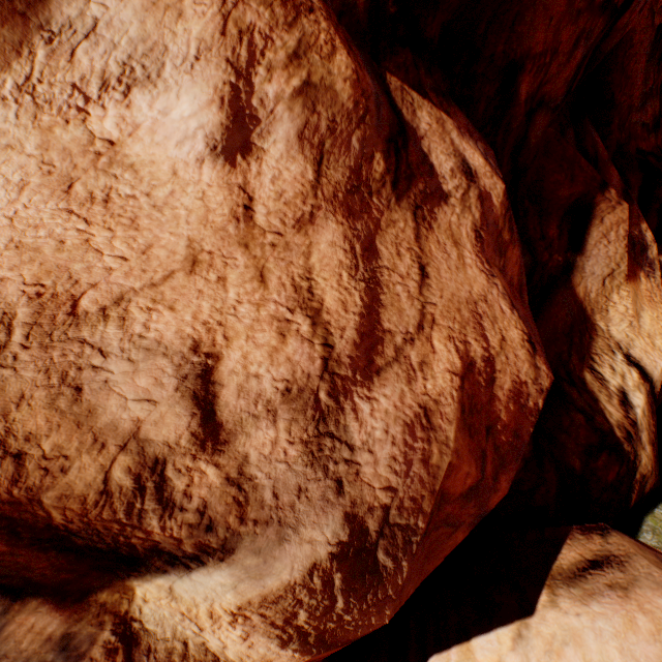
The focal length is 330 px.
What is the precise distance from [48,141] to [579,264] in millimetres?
6415

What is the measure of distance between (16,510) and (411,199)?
122 inches

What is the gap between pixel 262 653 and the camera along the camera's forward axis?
1751 mm

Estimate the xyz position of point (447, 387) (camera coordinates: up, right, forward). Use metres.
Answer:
(-0.38, 0.79, 2.25)

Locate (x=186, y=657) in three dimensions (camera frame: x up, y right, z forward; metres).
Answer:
(-1.82, -0.80, 1.84)

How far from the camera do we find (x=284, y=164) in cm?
231

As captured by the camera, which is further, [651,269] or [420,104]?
[651,269]

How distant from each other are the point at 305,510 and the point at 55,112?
8.92ft

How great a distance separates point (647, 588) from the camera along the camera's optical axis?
2506 millimetres

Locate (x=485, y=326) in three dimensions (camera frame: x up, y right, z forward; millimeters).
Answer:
(38, 1264, 2705)

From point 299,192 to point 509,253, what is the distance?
2405 mm

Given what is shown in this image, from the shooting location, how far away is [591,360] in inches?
197

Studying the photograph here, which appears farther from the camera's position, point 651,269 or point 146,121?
point 651,269

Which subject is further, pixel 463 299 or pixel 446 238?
pixel 446 238

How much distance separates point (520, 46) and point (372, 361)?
15.3ft

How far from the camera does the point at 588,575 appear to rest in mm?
2758

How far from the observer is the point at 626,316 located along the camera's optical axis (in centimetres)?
532

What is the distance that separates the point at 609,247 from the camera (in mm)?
5234

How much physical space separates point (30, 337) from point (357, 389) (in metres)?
1.61

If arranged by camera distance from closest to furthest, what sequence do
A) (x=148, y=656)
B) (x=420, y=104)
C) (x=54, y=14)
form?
(x=148, y=656) < (x=54, y=14) < (x=420, y=104)

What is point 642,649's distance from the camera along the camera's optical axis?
224 cm

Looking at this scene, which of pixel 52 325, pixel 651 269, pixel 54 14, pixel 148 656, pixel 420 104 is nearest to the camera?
pixel 52 325

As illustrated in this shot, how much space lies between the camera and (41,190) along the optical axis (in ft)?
6.12
